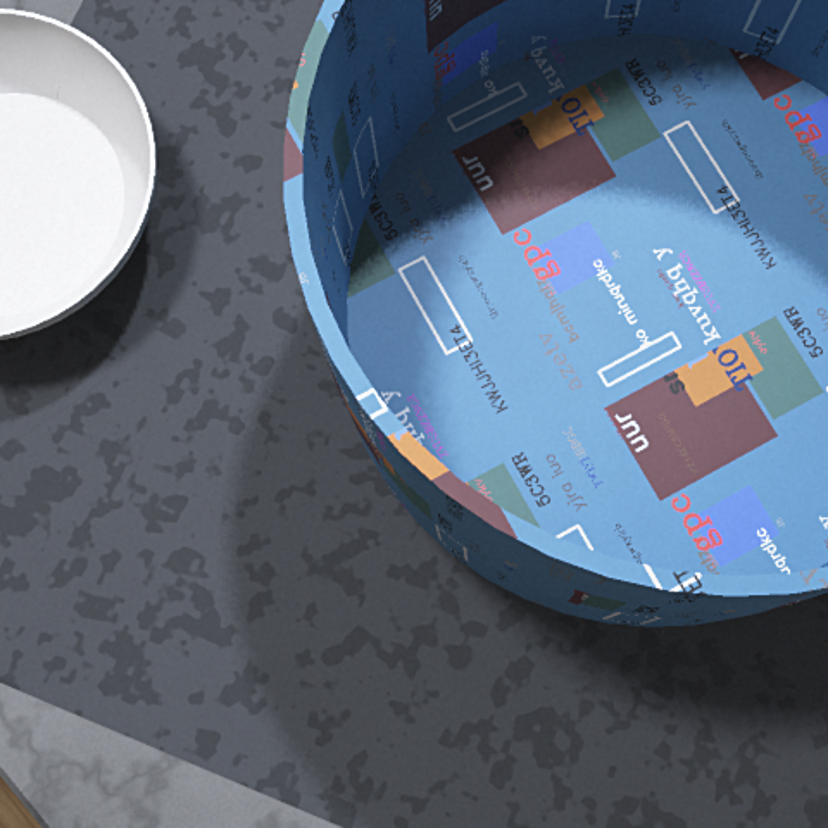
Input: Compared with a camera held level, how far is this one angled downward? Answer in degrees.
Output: About 76 degrees
